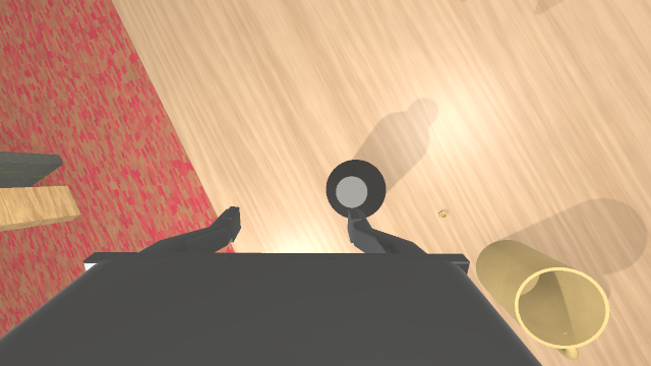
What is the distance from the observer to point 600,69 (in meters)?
0.338

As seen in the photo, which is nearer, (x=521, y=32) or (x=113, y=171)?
(x=521, y=32)

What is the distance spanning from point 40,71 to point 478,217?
76.50 inches

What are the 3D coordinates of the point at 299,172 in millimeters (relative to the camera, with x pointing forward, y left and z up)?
(417, 40, 16)

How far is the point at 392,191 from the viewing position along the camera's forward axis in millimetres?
392

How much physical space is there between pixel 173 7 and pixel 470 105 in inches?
19.31

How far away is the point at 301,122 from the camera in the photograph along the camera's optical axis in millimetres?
414

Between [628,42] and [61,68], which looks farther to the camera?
[61,68]

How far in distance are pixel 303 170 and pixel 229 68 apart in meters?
0.203

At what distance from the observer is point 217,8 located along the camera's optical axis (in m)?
0.435

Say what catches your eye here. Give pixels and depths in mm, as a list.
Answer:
- mug (546, 297): 328 mm
- bottle (356, 187): 259 mm

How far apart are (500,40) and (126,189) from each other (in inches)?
57.51

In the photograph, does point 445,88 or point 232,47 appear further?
point 232,47

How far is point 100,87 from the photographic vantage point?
1.256 m

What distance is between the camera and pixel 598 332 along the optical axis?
253 millimetres

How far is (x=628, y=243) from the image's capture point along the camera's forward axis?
1.110 ft

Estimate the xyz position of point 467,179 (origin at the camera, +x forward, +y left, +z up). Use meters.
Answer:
(0.372, -0.194, 0.005)

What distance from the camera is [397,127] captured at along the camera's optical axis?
387mm
